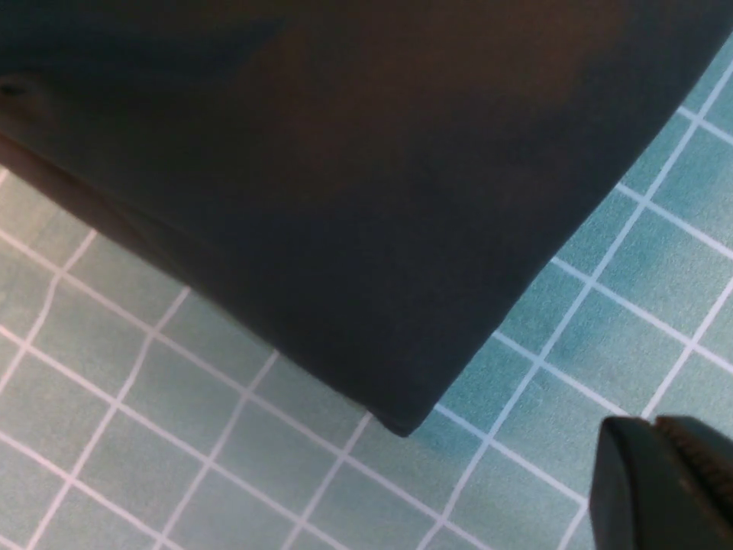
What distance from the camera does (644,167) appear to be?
277 mm

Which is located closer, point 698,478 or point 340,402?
point 698,478

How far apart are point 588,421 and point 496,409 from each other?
0.123 feet

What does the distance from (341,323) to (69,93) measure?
14.0cm

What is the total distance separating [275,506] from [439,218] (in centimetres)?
14.0

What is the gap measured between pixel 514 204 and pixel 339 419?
11.5 centimetres

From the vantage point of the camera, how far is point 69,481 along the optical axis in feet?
1.008

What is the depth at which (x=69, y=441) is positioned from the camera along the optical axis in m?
0.308

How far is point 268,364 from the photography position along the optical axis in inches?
11.66

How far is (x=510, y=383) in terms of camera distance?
0.282 meters

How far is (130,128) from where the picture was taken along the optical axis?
0.285 meters

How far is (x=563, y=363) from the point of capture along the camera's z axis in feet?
0.920

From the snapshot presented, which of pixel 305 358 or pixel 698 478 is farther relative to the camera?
pixel 305 358

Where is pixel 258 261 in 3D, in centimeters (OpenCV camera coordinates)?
(-4.3, -0.5, 28.1)

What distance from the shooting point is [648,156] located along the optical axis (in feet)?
0.909

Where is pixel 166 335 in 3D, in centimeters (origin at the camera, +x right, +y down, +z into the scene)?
(-8.6, 2.6, 30.2)

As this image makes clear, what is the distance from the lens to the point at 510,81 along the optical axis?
26.1cm

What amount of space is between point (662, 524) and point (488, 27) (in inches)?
8.74

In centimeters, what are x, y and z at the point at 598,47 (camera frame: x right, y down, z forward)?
(8.6, -8.4, 25.6)

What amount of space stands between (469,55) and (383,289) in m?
0.095

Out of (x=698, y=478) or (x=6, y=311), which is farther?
(x=6, y=311)
